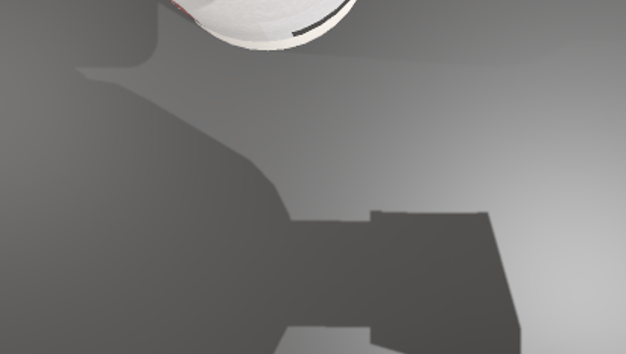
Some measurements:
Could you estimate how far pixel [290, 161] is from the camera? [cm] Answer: About 16.1 centimetres
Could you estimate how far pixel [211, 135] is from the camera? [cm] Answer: About 16.1 centimetres
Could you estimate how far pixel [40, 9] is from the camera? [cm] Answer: About 16.0 centimetres
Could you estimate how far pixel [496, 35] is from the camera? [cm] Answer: About 15.9 centimetres
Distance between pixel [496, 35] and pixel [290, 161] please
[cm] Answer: About 4.8 centimetres
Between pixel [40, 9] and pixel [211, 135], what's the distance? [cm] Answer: About 4.4 centimetres
